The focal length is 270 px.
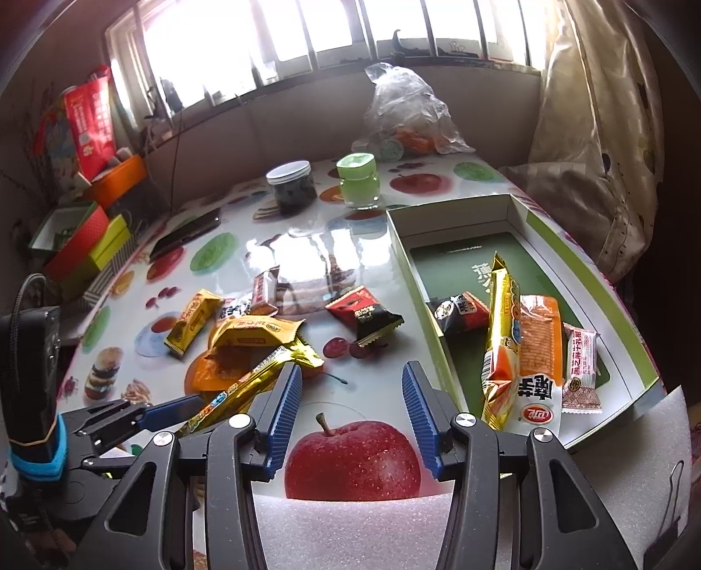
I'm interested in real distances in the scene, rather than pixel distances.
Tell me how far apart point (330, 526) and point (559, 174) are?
26.96 inches

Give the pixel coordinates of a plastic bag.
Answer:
(408, 114)

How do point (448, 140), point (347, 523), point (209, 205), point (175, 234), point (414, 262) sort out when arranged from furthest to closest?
point (209, 205) > point (175, 234) > point (448, 140) > point (414, 262) > point (347, 523)

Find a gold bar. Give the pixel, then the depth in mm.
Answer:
(502, 333), 147 mm

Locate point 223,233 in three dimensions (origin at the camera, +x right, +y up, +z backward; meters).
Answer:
(-0.206, 0.106, -0.397)

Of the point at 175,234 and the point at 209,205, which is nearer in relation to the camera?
the point at 175,234

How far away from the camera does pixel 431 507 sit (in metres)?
0.105

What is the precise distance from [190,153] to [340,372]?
69.8 centimetres

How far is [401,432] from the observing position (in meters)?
0.149

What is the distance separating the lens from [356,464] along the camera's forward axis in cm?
14.0

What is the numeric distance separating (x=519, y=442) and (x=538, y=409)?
0.285ft

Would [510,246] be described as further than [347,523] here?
Yes

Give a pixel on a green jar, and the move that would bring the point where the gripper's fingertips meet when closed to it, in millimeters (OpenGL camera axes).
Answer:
[357,180], offset (9, 190, -199)

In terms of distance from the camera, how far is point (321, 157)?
0.586 m

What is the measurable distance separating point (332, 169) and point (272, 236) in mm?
249

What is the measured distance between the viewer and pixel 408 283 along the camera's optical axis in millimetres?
220

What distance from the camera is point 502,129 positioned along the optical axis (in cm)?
50.7

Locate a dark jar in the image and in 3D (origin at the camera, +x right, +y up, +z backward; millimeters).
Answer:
[292,184], at (-86, 170, -372)

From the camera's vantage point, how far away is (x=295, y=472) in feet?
0.466

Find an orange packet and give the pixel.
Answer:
(539, 351)

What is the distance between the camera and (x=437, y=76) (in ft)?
1.454

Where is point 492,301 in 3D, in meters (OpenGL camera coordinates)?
(0.102, -0.002, -0.173)

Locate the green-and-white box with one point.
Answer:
[600, 305]
